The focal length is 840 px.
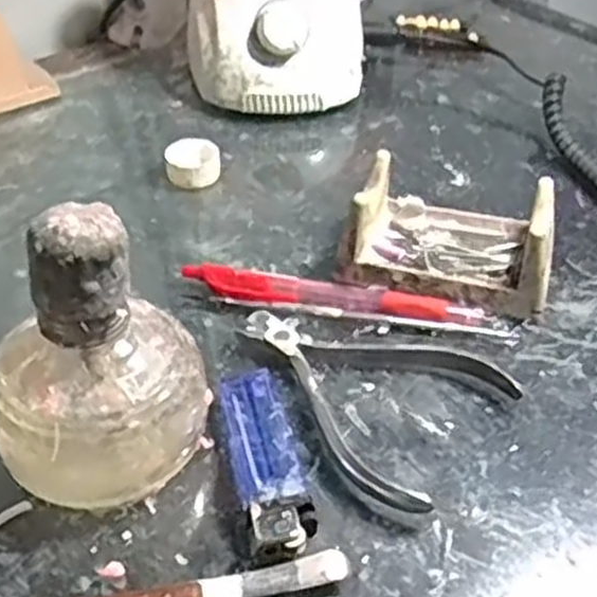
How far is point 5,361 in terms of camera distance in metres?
0.295

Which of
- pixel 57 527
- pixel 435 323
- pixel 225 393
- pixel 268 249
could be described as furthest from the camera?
pixel 268 249

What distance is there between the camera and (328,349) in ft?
1.176

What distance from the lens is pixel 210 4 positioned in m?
0.506

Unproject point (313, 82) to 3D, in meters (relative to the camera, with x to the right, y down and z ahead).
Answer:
(0.009, -0.131, 0.505)

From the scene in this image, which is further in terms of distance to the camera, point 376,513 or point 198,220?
point 198,220

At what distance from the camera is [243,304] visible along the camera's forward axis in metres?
0.384

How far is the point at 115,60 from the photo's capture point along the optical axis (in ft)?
1.933

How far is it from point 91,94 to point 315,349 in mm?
276

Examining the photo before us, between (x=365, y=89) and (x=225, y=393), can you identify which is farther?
(x=365, y=89)

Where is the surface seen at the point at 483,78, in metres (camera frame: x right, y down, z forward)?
(0.126, -0.150, 0.564)

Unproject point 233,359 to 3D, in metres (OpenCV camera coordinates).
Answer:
(-0.028, 0.026, 0.362)

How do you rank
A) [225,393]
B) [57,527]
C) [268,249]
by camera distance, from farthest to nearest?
[268,249] > [225,393] > [57,527]

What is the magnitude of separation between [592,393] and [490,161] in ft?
0.599

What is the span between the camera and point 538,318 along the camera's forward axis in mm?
381

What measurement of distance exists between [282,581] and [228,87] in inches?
12.67

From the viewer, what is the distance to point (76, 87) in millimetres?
550

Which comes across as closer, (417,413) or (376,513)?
(376,513)

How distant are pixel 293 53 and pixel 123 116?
11.4cm

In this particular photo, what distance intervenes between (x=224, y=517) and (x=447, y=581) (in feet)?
0.267

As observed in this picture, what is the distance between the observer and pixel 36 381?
28.9cm

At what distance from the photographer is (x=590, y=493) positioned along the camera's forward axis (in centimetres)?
30.9
